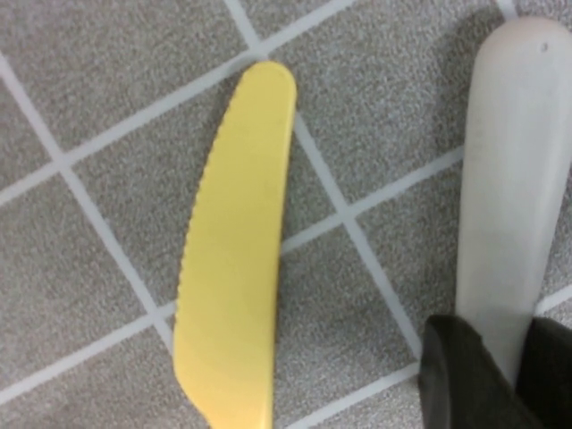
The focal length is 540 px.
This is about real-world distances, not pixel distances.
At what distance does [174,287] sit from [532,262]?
3.06 inches

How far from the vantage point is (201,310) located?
0.401 ft

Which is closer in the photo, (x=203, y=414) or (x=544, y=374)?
(x=544, y=374)

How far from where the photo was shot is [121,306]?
0.129m

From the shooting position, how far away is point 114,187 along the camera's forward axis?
0.412 ft

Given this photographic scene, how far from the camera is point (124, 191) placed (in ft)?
0.412

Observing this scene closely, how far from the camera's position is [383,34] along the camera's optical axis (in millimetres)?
119

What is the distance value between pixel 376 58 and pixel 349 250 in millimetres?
43

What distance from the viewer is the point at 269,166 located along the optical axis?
4.62 inches

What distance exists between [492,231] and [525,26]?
39 millimetres

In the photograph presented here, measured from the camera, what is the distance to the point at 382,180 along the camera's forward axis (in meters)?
0.122

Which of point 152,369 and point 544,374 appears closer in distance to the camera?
point 544,374

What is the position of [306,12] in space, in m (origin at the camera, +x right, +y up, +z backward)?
(0.005, 0.046, -0.119)

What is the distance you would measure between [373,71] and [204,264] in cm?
5.7

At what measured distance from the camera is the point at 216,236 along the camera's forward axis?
0.120m

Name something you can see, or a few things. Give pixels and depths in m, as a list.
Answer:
- knife blade (233, 269): 0.120 m
- grey handle (518, 179): 0.105 m

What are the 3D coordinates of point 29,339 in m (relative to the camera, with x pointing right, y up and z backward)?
(-0.061, -0.028, -0.131)
